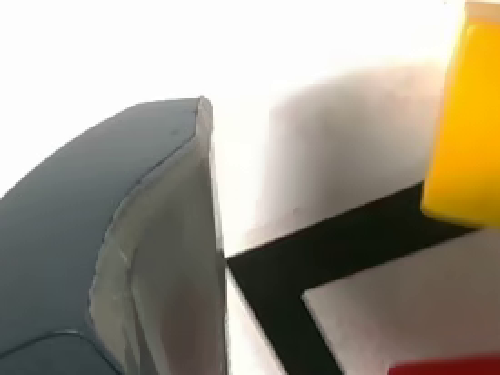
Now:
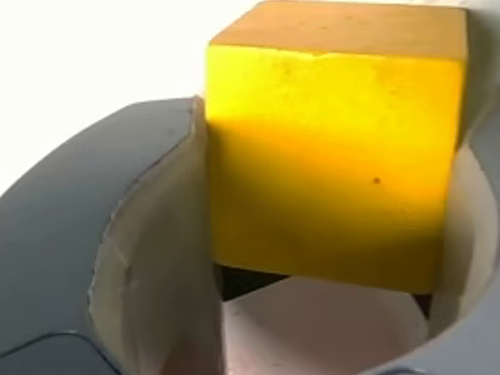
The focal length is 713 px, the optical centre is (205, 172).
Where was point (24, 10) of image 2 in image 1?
[206, 3]
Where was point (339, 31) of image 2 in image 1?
out of view
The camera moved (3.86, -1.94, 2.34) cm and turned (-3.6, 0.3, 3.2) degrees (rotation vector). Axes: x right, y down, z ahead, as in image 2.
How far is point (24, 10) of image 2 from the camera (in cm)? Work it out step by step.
In image 1: (206, 3)
Lens distortion: small
Without the rotation = (206, 3) rotated by (3.6, -0.3, -3.2) degrees = (191, -45)
Disparity in x = 191 - 24 = 167 px
Pixels from centre = 191 - 205 = -14 px
Depth = (focal length · move right - pixels from centre · move ahead) / disparity = (713 · 3.86 - (-14) · 2.34) / 167 = (2752.18 - (-32.76)) / 167 = 2784.94 / 167 = 16.7 cm
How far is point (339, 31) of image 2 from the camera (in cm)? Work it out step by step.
In image 1: out of view, so can't triangulate
Depth ≈ 11.6 cm
